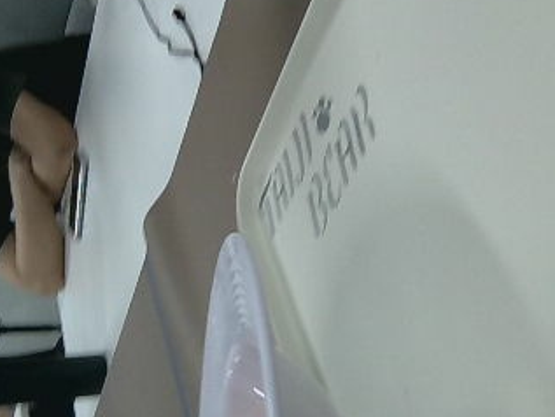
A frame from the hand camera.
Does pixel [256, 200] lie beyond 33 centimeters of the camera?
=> Yes.
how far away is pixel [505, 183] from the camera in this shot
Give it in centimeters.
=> Somewhere near 31.6 centimeters.
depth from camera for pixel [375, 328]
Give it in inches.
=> It's roughly 15.6 inches from the lens.
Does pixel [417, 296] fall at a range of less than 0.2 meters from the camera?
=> No.
